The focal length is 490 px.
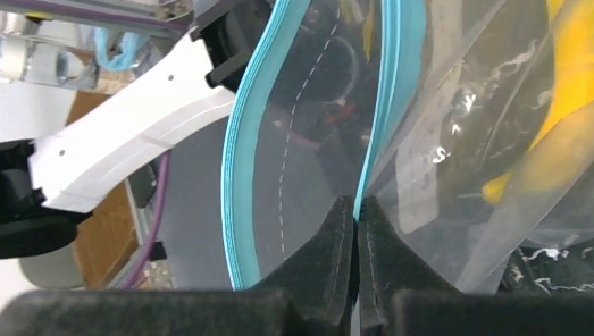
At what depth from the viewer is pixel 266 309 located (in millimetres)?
36

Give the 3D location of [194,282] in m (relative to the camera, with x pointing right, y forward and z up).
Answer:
(-0.141, 0.729, -0.160)

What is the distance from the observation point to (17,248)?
1.494 feet

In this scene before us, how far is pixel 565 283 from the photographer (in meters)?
0.32

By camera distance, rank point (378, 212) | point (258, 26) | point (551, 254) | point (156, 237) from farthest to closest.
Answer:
point (156, 237) → point (258, 26) → point (551, 254) → point (378, 212)

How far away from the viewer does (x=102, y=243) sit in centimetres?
127.9

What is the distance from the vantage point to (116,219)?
1.32 meters

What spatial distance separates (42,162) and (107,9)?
1.056ft

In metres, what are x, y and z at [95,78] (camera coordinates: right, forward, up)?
(-0.312, 0.814, 0.142)

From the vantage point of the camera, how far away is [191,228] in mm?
731

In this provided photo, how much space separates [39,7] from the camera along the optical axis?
2.122 ft

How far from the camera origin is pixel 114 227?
1.31 metres

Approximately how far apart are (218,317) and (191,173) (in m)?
0.71

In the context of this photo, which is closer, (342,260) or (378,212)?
(342,260)

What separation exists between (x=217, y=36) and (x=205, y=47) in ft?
0.04

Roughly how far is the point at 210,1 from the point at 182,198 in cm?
28.4
